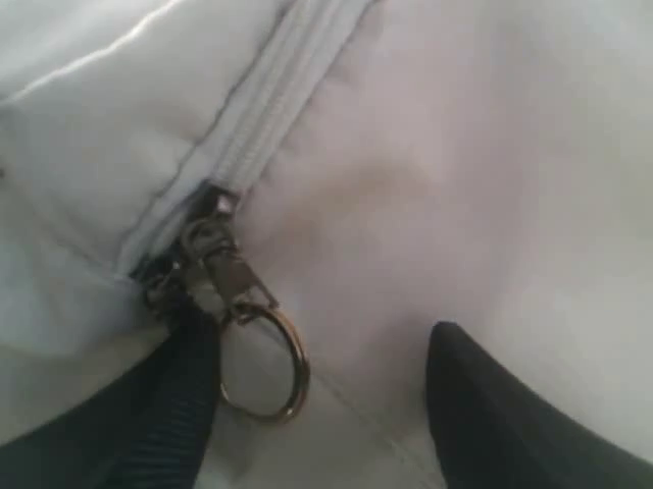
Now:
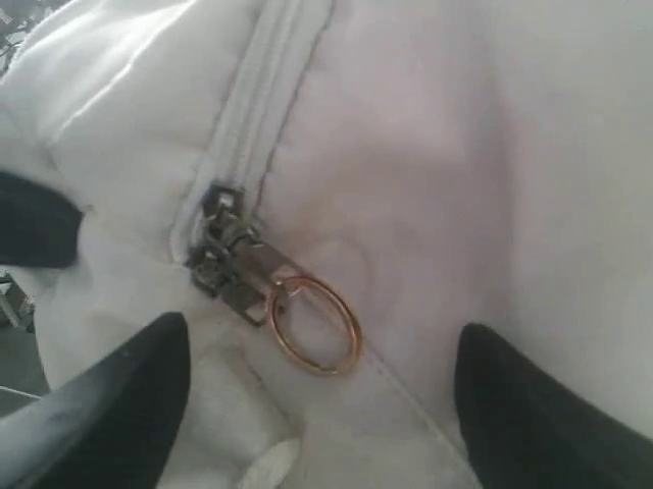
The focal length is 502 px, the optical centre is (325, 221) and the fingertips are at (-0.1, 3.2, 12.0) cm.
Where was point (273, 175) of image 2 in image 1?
[267, 182]
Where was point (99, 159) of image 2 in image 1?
[68, 133]
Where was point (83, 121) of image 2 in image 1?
[62, 82]
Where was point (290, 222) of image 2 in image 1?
[273, 236]
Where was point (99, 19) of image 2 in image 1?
out of view
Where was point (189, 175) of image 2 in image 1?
[171, 170]
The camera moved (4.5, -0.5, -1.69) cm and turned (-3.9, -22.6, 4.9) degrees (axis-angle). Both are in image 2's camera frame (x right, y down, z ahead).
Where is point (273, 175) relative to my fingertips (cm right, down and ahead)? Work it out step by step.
In image 1: (267, 182)
Lens distortion: small
With the camera's turn undone = (267, 182) rotated by (3.9, 22.6, -4.9) degrees = (464, 142)
Shift in x = 464 - 273 = 191 px
Pixels from centre = 464 - 325 = 139 px
Depth = (focal length · move right - pixels from centre · move ahead) / shift = (502 · 4.5 - 139 · (-1.69)) / 191 = (2259 - (-234.91)) / 191 = 2493.91 / 191 = 13.1 cm
Right of the camera = (x - centre x) · depth / focal length = (273 - 325) · 13.1 / 502 = -1.4 cm
Down from the camera = (y - centre y) · depth / focal length = (175 - 221) · 13.1 / 502 = -1.2 cm
Offset = (right, down, depth) - fingertips = (-1.4, -1.2, 13.1) - (-0.1, 3.2, 12.0) = (-1.3, -4.4, 1.1) cm
Would the fingertips close on that exact spot? no
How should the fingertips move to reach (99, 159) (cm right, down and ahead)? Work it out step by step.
In image 1: (68, 133)
Lens distortion: small
With the camera's turn undone = (68, 133) rotated by (3.9, 22.6, -4.9) degrees = (277, 121)
Shift in x = 277 - 99 = 178 px
Pixels from centre = 277 - 325 = -48 px
Depth = (focal length · move right - pixels from centre · move ahead) / shift = (502 · 4.5 - (-48) · (-1.69)) / 178 = (2259 - 81.12) / 178 = 2177.88 / 178 = 12.2 cm
Right of the camera = (x - centre x) · depth / focal length = (99 - 325) · 12.2 / 502 = -5.5 cm
Down from the camera = (y - centre y) · depth / focal length = (159 - 221) · 12.2 / 502 = -1.5 cm
Offset = (right, down, depth) - fingertips = (-5.5, -1.5, 12.2) - (-0.1, 3.2, 12.0) = (-5.4, -4.7, 0.2) cm
Would the fingertips close on that exact spot? no
